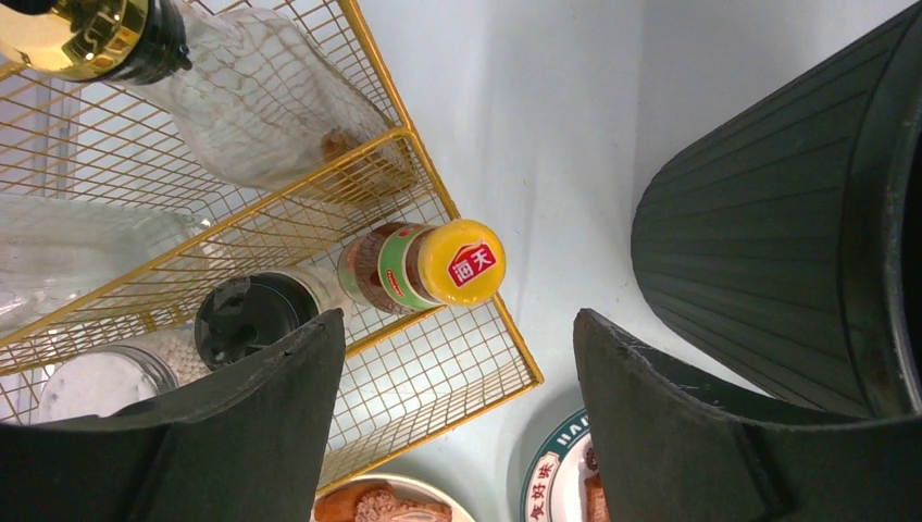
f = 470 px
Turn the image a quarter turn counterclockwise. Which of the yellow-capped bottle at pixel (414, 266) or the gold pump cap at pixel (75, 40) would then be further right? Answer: The yellow-capped bottle.
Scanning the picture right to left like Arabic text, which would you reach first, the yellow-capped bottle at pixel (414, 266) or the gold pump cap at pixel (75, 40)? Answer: The yellow-capped bottle.
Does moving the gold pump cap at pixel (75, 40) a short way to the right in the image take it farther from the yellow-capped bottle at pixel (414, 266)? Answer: No.
